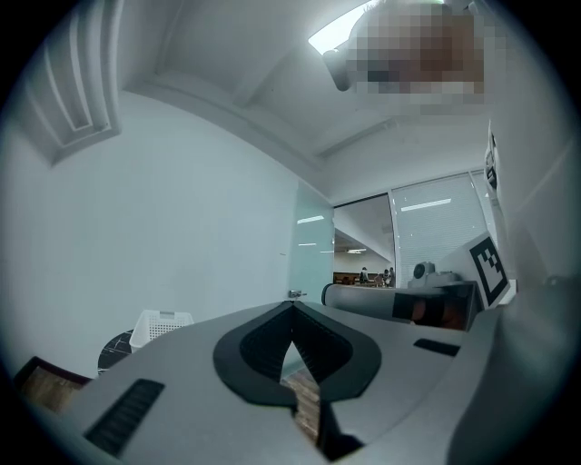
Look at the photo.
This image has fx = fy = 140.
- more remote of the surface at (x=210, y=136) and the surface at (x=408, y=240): surface at (x=408, y=240)
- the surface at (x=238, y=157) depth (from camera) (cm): 126
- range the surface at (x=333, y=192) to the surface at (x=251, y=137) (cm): 161
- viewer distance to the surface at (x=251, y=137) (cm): 159
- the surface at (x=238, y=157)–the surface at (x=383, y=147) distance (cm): 216
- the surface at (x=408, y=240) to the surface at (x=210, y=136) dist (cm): 241
